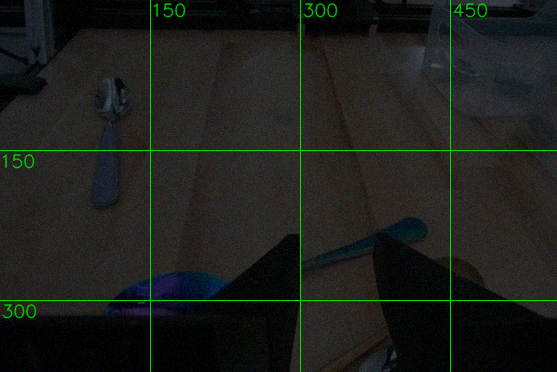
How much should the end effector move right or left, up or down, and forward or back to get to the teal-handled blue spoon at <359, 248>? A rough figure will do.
2 centimetres right, 6 centimetres down, 11 centimetres forward
